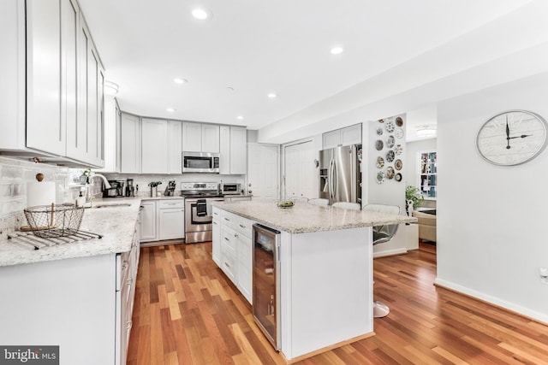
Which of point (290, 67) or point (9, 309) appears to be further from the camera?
point (290, 67)

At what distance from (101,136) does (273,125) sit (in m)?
3.33

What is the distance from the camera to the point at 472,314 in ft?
7.91

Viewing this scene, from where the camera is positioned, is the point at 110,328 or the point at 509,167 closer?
the point at 110,328

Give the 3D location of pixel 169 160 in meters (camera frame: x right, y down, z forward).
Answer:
(-2.04, -0.44, 5.18)

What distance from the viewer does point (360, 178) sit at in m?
4.09

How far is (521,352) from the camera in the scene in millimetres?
1869

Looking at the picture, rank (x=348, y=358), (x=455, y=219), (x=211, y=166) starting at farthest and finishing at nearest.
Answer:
(x=211, y=166) → (x=455, y=219) → (x=348, y=358)

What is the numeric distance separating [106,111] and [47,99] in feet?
7.98

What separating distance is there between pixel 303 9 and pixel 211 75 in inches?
58.0

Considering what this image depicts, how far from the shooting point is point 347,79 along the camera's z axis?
3059 mm

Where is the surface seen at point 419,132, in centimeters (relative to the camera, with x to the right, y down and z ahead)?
(305, -105, 552)

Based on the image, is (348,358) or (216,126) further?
(216,126)

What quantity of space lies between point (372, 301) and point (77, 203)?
2923 mm

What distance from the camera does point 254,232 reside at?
86.5 inches

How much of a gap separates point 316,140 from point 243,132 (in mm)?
1691

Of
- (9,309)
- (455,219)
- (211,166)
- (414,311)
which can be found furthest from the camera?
(211,166)

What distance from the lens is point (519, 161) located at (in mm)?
2424

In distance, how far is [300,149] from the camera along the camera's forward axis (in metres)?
5.61

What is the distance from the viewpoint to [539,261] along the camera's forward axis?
232cm

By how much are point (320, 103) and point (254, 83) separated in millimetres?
1115

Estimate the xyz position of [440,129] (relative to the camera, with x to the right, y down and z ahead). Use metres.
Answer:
(1.96, -0.62, 3.11)

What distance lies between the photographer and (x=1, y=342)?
3.61 feet
